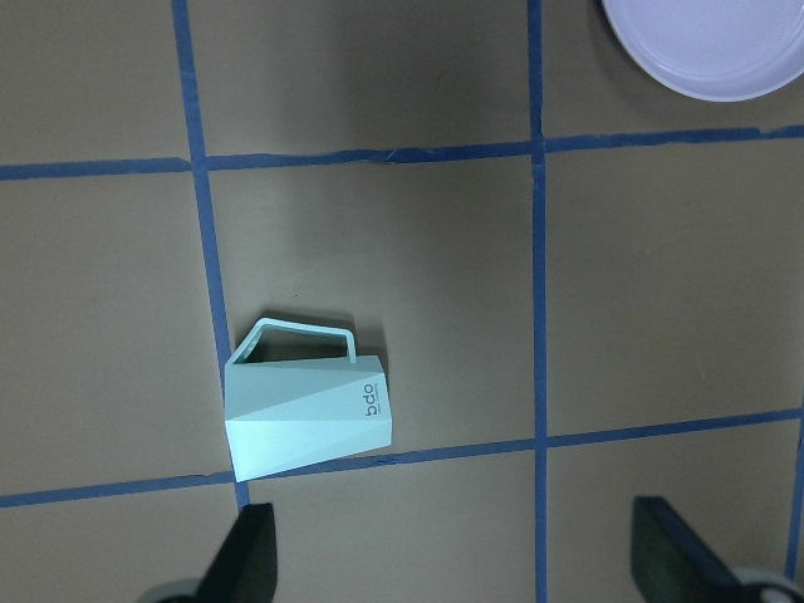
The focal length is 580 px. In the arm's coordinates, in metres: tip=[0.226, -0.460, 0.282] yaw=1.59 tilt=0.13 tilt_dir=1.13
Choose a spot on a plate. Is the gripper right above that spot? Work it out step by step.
Plate: pixel (724, 50)
Where the gripper would land: (378, 316)
Gap right in the image ≈ 0.258 m
Gap up in the image ≈ 0.188 m
Image right, in the arm's axes = (cos(yaw), sin(yaw)) = (cos(1.59), sin(1.59)) = (-0.019, 1.000)
Image up, in the arm's axes = (-sin(yaw), cos(yaw)) = (-1.000, -0.019)
Move = gap right × image right + gap up × image up = 0.258 × (-0.019, 1.000) + 0.188 × (-1.000, -0.019) = (-0.193, 0.254) m
Goal = tip + move = (0.226, -0.460) + (-0.193, 0.254) = (0.033, -0.206) m
Distance to move = √((-0.193)² + 0.254²) = 0.319 m
Lined up (within 0.02 m)? 0.319 ≥ 0.02, so no
